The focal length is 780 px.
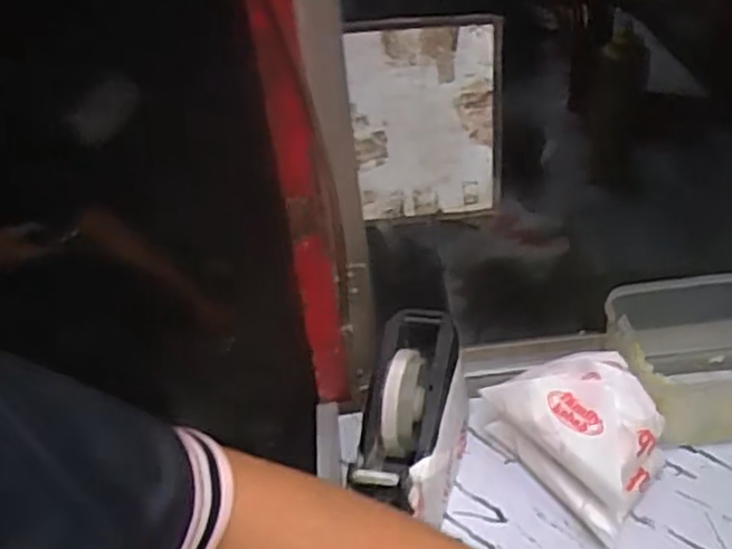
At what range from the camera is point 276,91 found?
1.850 feet

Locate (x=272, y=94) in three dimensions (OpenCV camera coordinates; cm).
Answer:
(-6.1, -12.3, 56.7)

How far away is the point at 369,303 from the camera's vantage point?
2.245 feet

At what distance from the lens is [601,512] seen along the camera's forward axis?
1.819 feet

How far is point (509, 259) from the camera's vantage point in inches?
30.43

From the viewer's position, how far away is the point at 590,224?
0.764 metres

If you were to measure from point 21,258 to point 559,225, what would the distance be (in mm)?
986

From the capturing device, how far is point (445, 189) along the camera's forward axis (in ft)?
2.020

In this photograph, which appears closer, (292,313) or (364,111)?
(364,111)

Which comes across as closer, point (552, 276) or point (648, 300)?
point (648, 300)

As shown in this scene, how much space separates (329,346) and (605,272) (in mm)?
291

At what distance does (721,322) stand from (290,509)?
50.6 cm

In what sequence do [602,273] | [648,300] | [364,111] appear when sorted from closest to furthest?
[364,111] < [648,300] < [602,273]

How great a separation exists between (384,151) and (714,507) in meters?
0.379

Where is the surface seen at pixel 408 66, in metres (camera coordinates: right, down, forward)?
(0.033, -0.145, 0.560)

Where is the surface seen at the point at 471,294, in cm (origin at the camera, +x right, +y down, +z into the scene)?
(11.0, 2.1, 79.5)

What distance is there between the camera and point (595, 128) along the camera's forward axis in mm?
1114

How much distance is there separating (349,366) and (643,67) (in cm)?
53.9

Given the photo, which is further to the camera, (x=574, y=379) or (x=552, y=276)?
(x=552, y=276)

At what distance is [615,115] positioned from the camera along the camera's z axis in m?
1.068

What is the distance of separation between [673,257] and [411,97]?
0.348 metres

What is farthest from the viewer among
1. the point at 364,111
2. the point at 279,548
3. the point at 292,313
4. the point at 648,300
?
the point at 292,313

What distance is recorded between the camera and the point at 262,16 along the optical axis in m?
0.516
